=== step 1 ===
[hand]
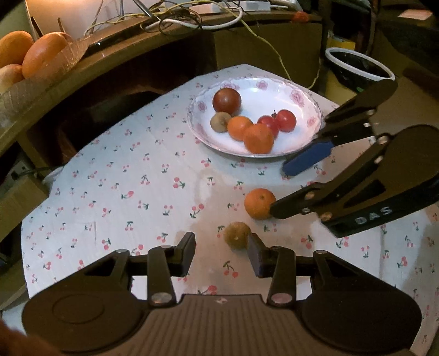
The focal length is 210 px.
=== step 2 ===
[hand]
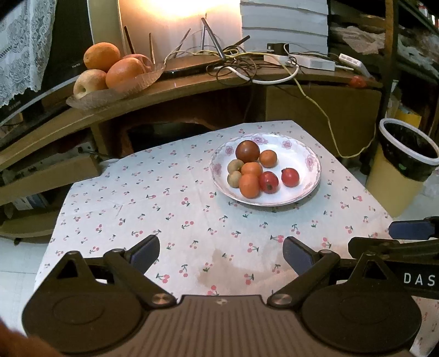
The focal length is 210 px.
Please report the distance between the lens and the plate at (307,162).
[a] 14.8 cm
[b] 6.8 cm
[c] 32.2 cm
[c]
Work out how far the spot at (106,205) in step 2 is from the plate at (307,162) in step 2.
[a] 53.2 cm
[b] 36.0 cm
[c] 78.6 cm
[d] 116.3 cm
[b]
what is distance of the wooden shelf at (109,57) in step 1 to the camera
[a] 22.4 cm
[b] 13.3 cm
[a]
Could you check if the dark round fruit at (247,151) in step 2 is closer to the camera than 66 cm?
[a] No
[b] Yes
[b]
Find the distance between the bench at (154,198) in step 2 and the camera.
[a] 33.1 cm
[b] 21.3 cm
[a]
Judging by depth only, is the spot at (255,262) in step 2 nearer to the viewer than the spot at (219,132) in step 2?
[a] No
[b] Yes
[b]
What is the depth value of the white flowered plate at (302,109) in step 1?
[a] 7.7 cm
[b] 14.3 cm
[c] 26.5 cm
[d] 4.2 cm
[c]
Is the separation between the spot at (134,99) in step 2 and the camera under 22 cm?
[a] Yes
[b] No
[b]
